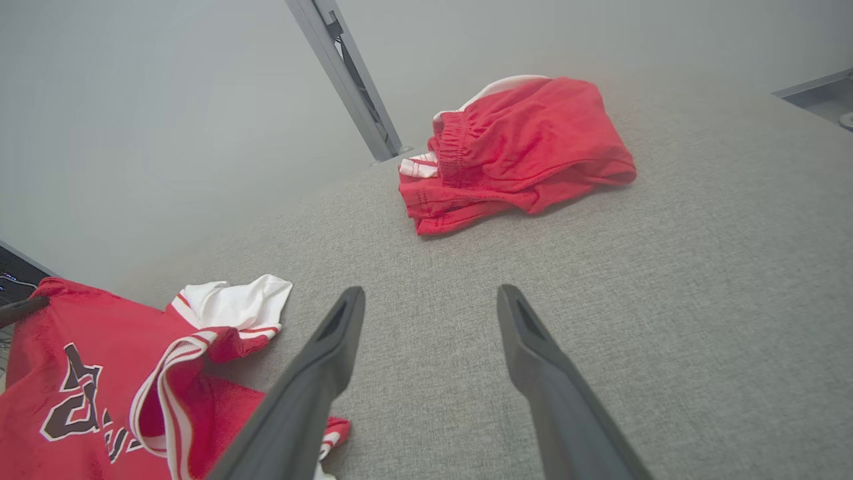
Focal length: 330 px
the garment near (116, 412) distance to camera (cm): 21.8
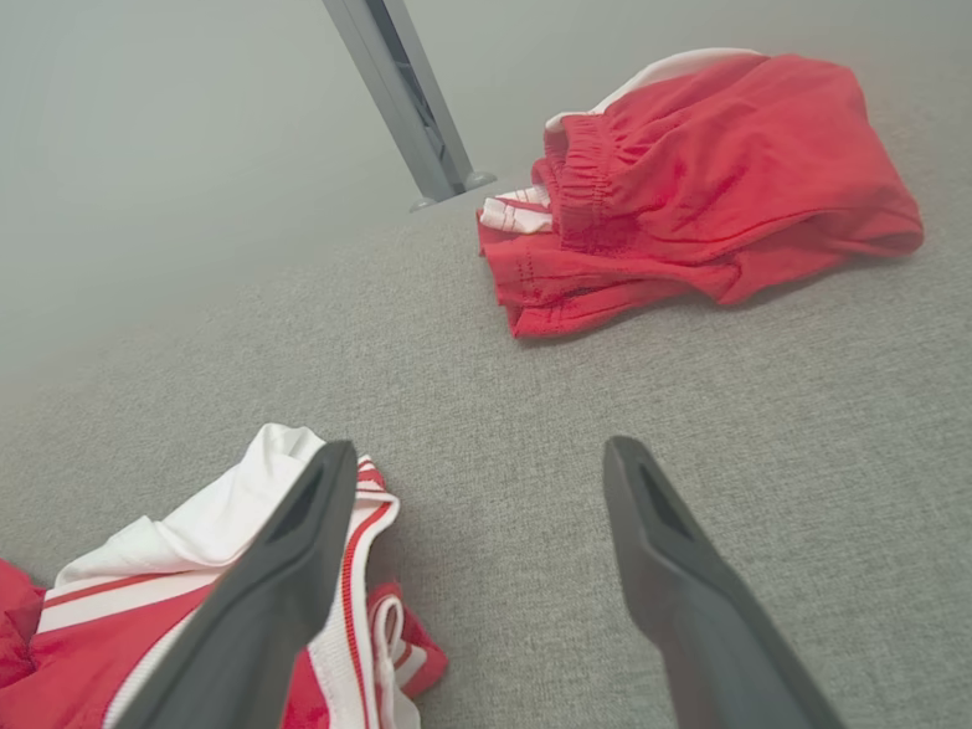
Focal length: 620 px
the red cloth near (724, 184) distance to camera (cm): 23.7
